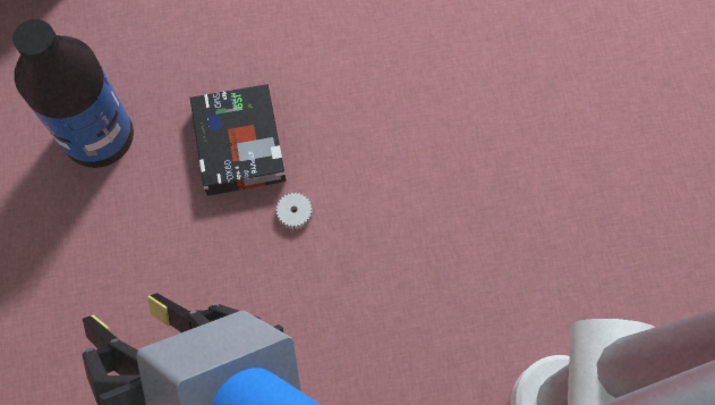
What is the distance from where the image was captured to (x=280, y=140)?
851 millimetres

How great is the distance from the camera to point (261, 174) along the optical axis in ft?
2.662

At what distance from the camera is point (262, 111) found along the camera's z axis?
83.2 centimetres

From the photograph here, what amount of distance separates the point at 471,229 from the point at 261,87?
23.8 cm

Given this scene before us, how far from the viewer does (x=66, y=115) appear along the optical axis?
0.732 m

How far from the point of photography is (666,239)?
2.698ft

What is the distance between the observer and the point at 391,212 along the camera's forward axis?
2.719 feet

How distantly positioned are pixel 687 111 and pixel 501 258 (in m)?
0.246

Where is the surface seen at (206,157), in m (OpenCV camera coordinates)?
(-0.137, -0.041, 0.816)

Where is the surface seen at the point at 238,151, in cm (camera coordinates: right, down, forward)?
(-10.8, -4.7, 81.8)

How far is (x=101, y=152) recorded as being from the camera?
32.00 inches

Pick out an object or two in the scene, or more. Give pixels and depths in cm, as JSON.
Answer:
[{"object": "box", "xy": [237, 140], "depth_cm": 82.2}, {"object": "bottle", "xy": [70, 94], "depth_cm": 71.5}, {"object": "gear", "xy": [296, 217], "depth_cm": 81.5}]

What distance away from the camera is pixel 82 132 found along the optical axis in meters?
0.766

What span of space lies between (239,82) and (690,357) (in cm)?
53.1
